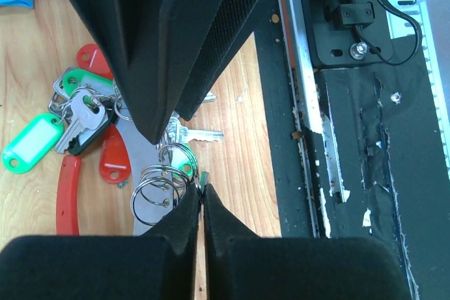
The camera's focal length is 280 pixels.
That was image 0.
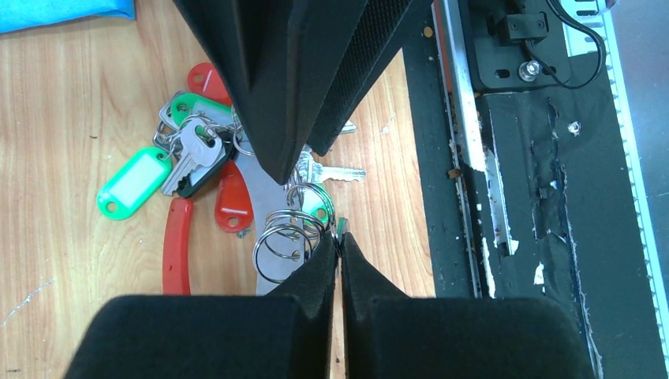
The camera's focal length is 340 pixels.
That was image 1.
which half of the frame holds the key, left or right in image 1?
left
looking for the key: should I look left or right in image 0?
left
